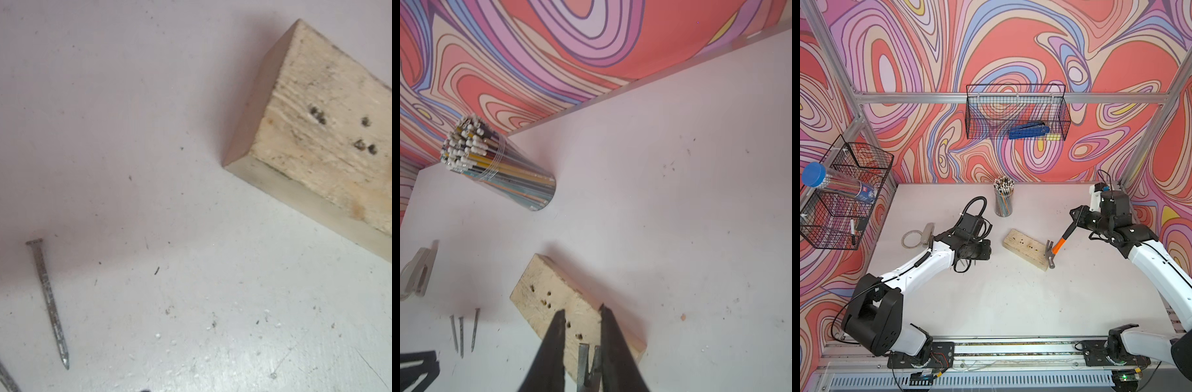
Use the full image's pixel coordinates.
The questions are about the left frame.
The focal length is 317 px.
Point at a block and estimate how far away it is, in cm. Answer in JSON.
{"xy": [374, 163], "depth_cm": 18.9}
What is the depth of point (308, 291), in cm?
21.9
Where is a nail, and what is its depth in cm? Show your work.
Location: (49, 301)
Edge pixels: (33, 240), (69, 361)
Span in pixels = √((69 - 33)² + (361 - 240)²) = 126 px
Actual span ≈ 6.4 cm
Distance = focal length · actual span / span in pixels = 317 · 6.4 / 126 = 16.1 cm
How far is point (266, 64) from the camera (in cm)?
19.9
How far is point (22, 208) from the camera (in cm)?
16.8
